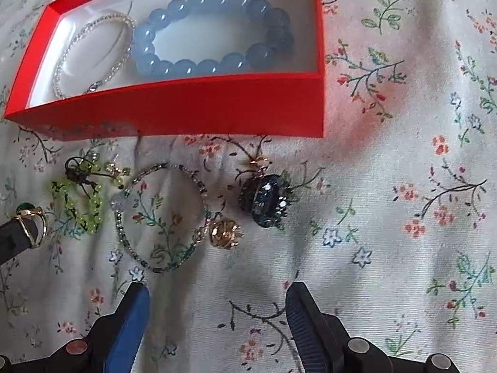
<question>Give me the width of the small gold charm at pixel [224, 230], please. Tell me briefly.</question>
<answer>About 17mm across.</answer>
